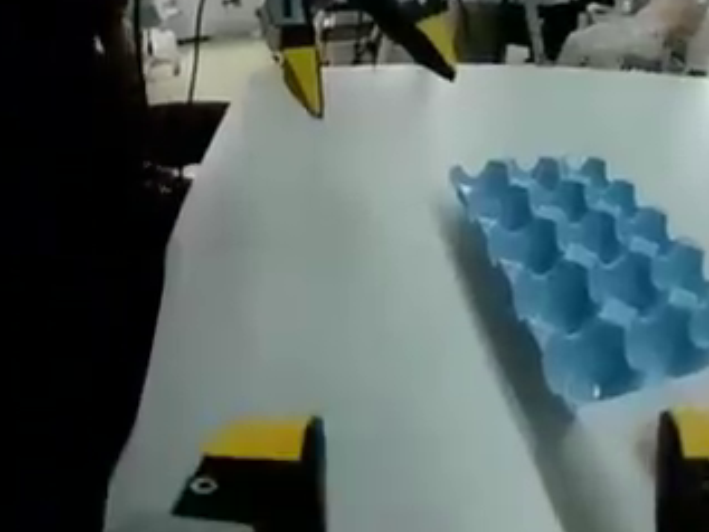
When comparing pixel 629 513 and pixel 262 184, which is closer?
pixel 629 513

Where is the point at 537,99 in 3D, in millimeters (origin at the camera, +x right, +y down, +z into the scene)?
(243, -226, 572)

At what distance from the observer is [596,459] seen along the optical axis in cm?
16.4

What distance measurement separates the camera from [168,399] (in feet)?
0.793

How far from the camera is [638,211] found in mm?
298

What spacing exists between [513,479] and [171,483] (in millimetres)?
162

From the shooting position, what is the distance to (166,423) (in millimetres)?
229

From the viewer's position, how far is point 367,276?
31.1 cm

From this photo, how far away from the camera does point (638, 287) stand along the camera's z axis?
0.810 ft

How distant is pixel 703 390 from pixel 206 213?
368 millimetres

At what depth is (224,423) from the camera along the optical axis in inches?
9.03

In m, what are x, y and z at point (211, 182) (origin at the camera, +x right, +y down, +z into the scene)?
(-0.137, -0.072, 0.423)

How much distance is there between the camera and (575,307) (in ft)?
0.802

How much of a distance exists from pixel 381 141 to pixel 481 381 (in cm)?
30.1

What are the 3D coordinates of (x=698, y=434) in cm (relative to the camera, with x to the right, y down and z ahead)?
(7.1, 4.1, 7.8)

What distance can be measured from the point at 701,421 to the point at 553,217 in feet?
0.718

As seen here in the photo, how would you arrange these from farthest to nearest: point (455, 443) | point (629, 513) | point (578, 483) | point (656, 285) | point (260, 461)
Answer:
1. point (656, 285)
2. point (455, 443)
3. point (578, 483)
4. point (629, 513)
5. point (260, 461)

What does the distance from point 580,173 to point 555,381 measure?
0.238m

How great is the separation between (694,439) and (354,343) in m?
0.202

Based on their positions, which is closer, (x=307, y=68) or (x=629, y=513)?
(x=629, y=513)

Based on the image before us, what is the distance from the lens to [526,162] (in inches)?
16.82

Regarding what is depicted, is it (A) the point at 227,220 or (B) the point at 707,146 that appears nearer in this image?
(A) the point at 227,220

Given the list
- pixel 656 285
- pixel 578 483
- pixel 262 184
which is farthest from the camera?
pixel 262 184
